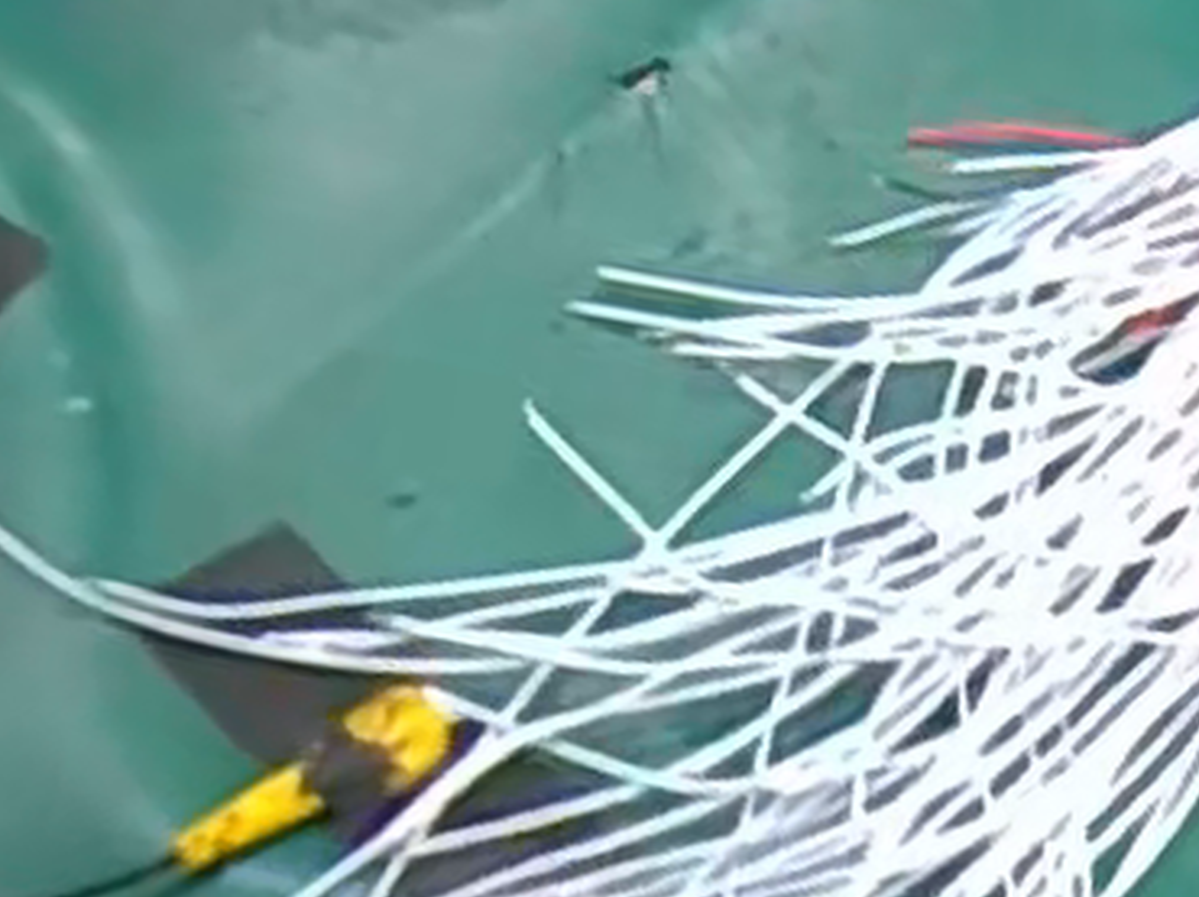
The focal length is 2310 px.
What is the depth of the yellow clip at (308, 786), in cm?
33.4
